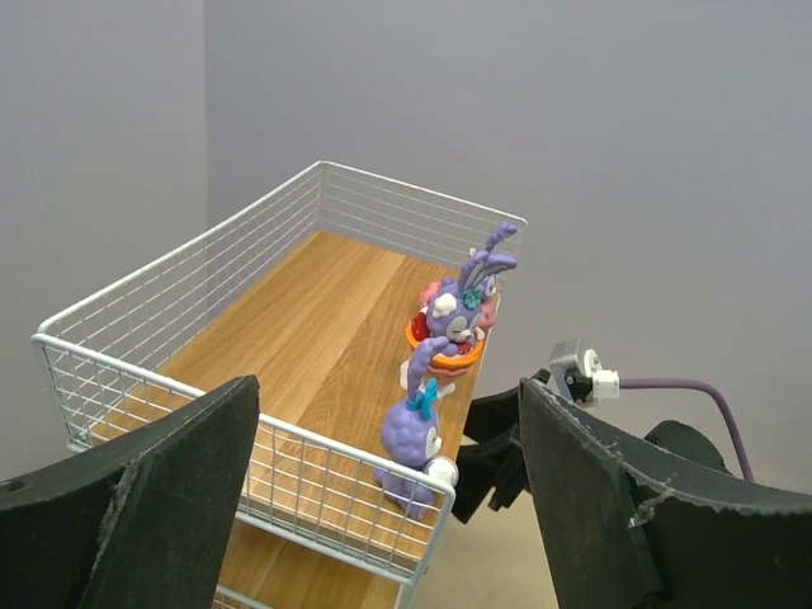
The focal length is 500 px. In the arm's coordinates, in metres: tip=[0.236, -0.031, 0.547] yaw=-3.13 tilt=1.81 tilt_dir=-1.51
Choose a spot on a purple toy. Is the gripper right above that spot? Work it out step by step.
Purple toy: pixel (410, 432)
Spot straight below the gripper: (338, 591)
Gap right in the picture ≈ 0.023 m
Gap up in the picture ≈ 0.052 m
Picture right, in the arm's axes = (cos(yaw), sin(yaw)) = (cos(-3.13), sin(-3.13)) = (-1.000, -0.012)
Picture up, in the arm's axes = (-sin(yaw), cos(yaw)) = (0.012, -1.000)
Move = gap right × picture right + gap up × picture up = 0.023 × (-1.000, -0.012) + 0.052 × (0.012, -1.000) = (-0.022, -0.052) m
Target = tip + move = (0.236, -0.031) + (-0.022, -0.052) = (0.214, -0.083) m
Length of the move = √((-0.022)² + (-0.052)²) = 0.056 m
Lined up (within 0.02 m)? 0.056 ≥ 0.02, so no
